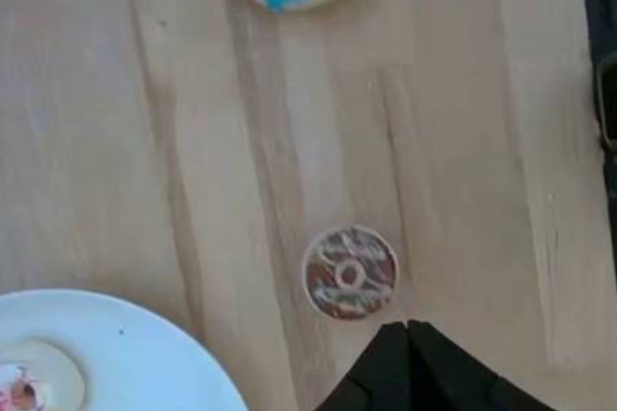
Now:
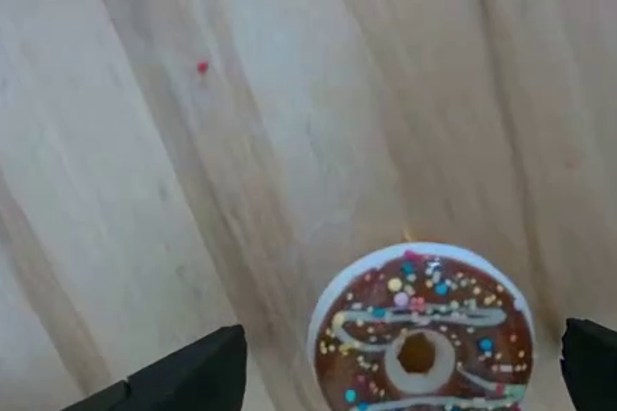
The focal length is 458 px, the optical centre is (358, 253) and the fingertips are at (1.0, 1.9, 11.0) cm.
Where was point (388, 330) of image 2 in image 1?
[339, 257]
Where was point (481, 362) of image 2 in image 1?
[375, 275]
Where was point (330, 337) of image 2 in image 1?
[315, 257]
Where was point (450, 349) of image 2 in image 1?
[363, 270]
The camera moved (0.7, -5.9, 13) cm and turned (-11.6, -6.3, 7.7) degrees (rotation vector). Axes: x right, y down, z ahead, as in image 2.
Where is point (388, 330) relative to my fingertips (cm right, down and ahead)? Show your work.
Match in image 1: (339, 257)
Lens distortion: small
With the camera's turn undone = (339, 257) rotated by (11.6, 6.3, -7.7) degrees = (384, 162)
Disparity in y = 162 - 330 = -168 px
Pixels from centre = 162 - 253 = -91 px
Depth = (focal length * move down - pixels from centre * move ahead) / disparity = (458 * (-5.9) - (-91) * 13) / (-168) = (-2702.2 - (-1183)) / (-168) = -1519.2 / (-168) = 9.0 cm
Right of the camera = (x - centre x) * depth / focal length = (388 - 358) * 9.0 / 458 = 0.6 cm
Down from the camera = (y - centre y) * depth / focal length = (330 - 253) * 9.0 / 458 = 1.5 cm
From the fingertips = (right, down, depth) - fingertips = (0.6, 1.5, 9.0) - (1.0, 1.9, 11.0) = (-0.4, -0.4, -2.0) cm
Is that point where the fingertips would close? maybe
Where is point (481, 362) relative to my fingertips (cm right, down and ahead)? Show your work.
Match in image 1: (375, 275)
Lens distortion: small
With the camera's turn undone = (375, 275) rotated by (11.6, 6.3, -7.7) degrees = (423, 176)
Disparity in y = 176 - 362 = -186 px
Pixels from centre = 176 - 253 = -77 px
Depth = (focal length * move down - pixels from centre * move ahead) / disparity = (458 * (-5.9) - (-77) * 13) / (-186) = (-2702.2 - (-1001)) / (-186) = -1701.2 / (-186) = 9.1 cm
Right of the camera = (x - centre x) * depth / focal length = (481 - 358) * 9.1 / 458 = 2.4 cm
Down from the camera = (y - centre y) * depth / focal length = (362 - 253) * 9.1 / 458 = 2.2 cm
From the fingertips = (right, down, depth) - fingertips = (2.4, 2.2, 9.1) - (1.0, 1.9, 11.0) = (1.4, 0.3, -1.9) cm
Is that point where the fingertips would close? yes
